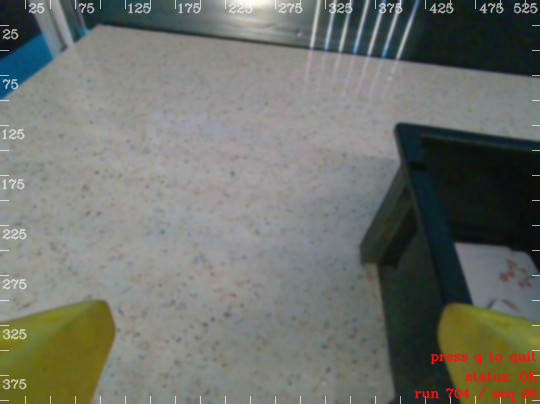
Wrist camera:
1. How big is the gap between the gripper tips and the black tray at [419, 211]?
approx 7.0 cm
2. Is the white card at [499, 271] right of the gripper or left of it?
The answer is right.
